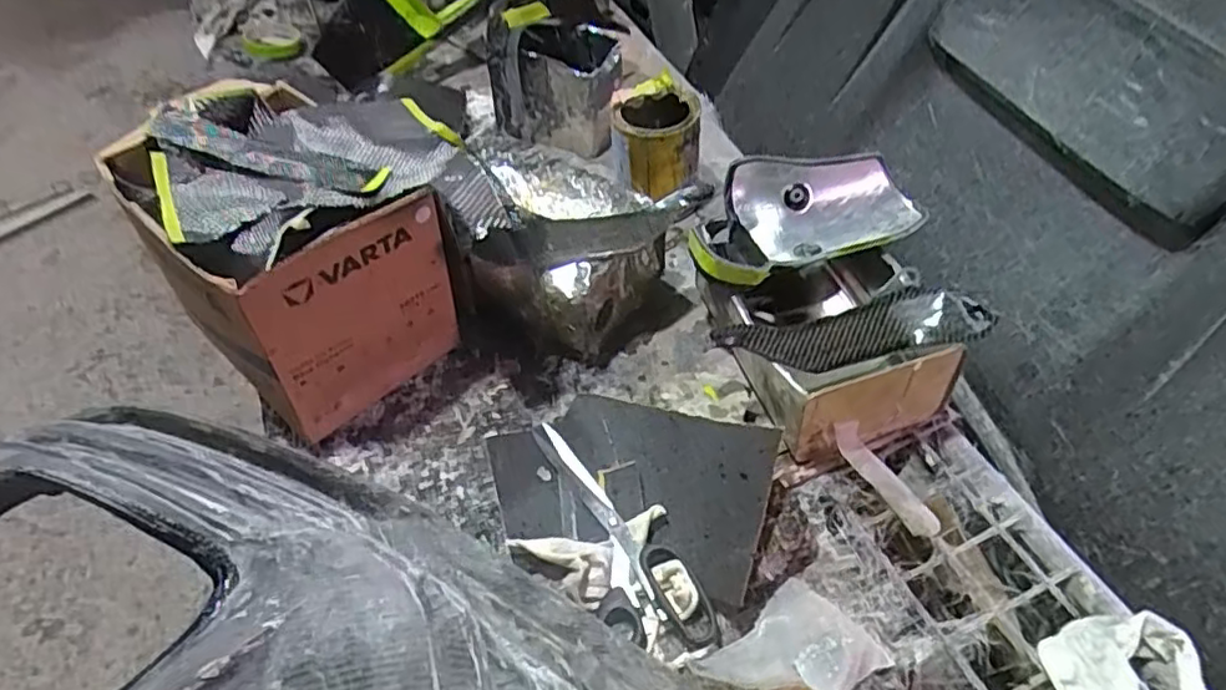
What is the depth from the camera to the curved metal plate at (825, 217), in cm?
70.9
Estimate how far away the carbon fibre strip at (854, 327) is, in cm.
63.5
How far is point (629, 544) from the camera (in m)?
0.618
